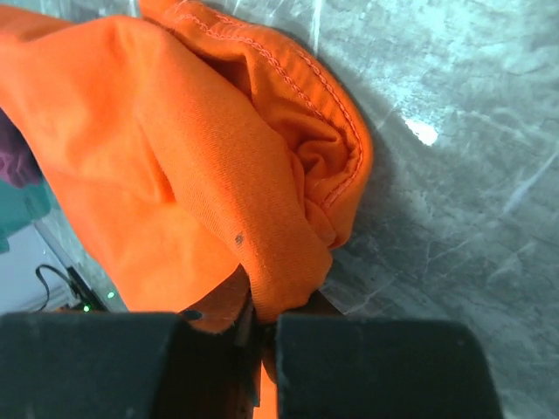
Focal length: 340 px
Question: Estimate the distance from the camera to the spot at pixel (195,200). (in inches)
Answer: 4.0

Question: For this image, determine the depth of the spot at pixel (286,205). (in inches)
Answer: 3.8

Question: Which sits closer to the camera, the spot at pixel (462,293) or the spot at pixel (251,407), in this frame?
Answer: spot at pixel (251,407)

Question: Is the spot at pixel (274,49) nearer the camera than the spot at pixel (181,230), or is it the reverse?
Answer: spot at pixel (274,49)

Question: Can you measure the spot at pixel (286,205) to the spot at pixel (181,230)? (in inches)
Answer: 3.3

Question: Judging from the image, how far is the spot at pixel (274,49) from the spot at pixel (462,293)? (in inches)
Answer: 3.6

Question: Is it more than 2 inches from the camera to the spot at pixel (464,158)? Write 1 for yes and 0 for no.
Answer: 1

Question: How far is it from the spot at pixel (464,158) over to the spot at pixel (195,200)? (in inches)
Answer: 2.9

